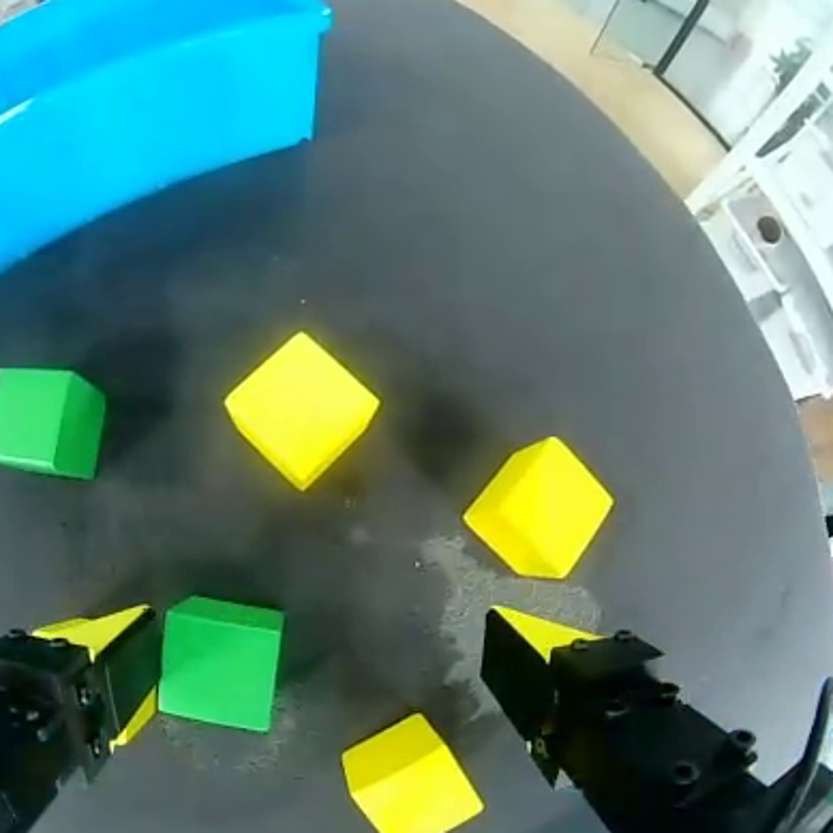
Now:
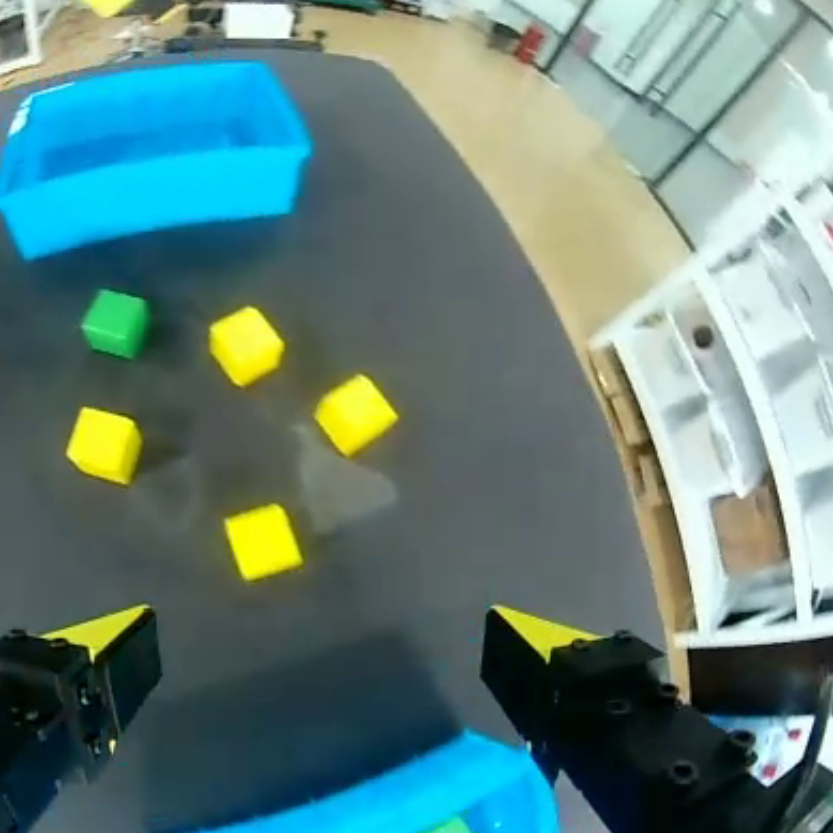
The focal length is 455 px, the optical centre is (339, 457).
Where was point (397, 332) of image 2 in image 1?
[560, 312]
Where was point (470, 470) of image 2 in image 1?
[696, 529]
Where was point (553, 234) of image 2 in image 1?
hidden
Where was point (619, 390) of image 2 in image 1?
hidden
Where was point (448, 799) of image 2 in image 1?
out of view
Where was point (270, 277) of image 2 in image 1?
[317, 247]
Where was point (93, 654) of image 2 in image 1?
on the gripper
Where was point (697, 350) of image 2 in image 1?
[762, 243]
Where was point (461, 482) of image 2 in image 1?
[688, 554]
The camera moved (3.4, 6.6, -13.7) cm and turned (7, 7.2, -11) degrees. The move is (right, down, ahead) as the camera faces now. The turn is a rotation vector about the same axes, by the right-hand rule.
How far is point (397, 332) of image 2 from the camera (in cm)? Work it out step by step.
In image 1: (560, 312)
Lens distortion: too large to triangulate
Depth by eye ≈ 31.2 cm
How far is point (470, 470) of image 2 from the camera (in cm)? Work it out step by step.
In image 1: (696, 529)
Lens distortion: too large to triangulate
Depth by eye ≈ 29.3 cm
